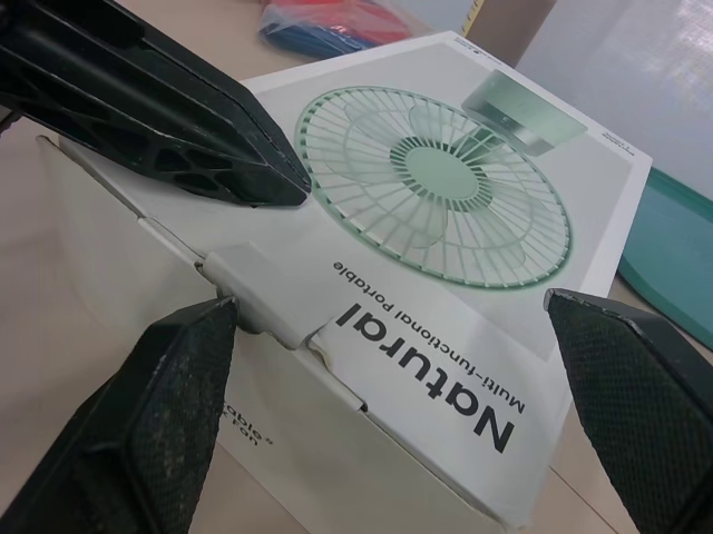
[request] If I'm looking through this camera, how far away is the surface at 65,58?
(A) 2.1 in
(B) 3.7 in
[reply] B
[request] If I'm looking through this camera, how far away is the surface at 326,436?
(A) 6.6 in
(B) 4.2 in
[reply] B
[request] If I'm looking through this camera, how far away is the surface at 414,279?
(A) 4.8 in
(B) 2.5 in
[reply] A
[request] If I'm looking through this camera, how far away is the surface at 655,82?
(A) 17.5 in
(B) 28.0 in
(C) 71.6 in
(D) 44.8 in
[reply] A
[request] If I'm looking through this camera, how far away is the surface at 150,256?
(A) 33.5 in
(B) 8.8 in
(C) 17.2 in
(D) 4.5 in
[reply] D
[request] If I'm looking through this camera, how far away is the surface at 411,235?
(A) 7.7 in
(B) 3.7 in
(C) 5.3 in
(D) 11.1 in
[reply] C
